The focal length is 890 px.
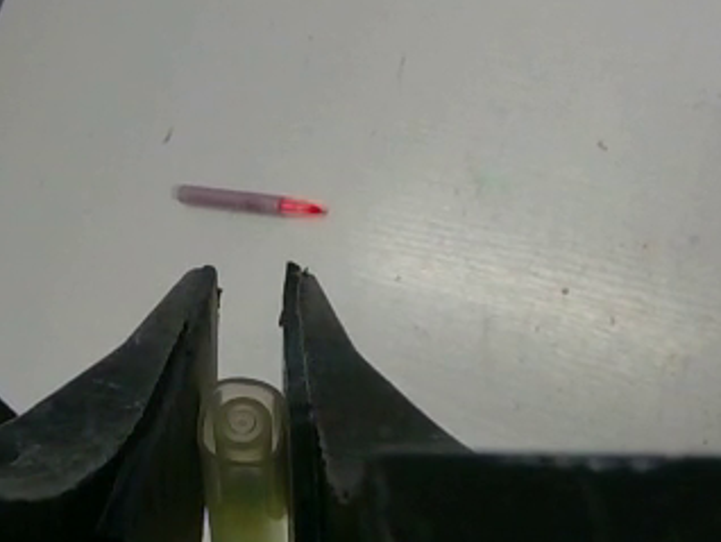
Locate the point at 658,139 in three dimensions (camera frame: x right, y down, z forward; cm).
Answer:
(14.5, -6.5, 44.4)

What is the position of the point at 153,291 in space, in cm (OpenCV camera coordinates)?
(-13.1, 1.3, 55.6)

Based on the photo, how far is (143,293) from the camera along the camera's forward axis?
55.9cm

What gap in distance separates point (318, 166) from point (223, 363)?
0.128 m

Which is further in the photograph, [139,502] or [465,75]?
[465,75]

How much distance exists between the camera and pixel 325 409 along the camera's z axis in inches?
3.58

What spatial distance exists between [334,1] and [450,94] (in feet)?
0.349

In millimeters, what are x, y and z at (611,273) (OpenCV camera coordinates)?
(119, 0, 441)

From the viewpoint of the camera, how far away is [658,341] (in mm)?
426

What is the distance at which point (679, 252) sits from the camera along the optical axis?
1.412ft

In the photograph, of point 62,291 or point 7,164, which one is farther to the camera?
point 7,164

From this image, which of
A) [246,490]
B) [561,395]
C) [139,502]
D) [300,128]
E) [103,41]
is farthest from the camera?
[103,41]

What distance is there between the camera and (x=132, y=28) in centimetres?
61.4

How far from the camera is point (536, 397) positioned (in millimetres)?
444

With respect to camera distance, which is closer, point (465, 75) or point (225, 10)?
point (465, 75)

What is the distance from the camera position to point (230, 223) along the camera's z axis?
0.541 meters

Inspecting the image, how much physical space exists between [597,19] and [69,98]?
0.371 meters

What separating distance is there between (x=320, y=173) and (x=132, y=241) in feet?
0.459

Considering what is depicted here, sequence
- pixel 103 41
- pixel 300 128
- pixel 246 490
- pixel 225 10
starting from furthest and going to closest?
1. pixel 103 41
2. pixel 225 10
3. pixel 300 128
4. pixel 246 490

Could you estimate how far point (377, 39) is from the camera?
526 mm

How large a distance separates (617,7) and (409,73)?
11.8 cm

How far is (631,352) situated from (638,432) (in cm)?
3.6

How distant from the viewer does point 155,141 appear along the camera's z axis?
1.908 ft
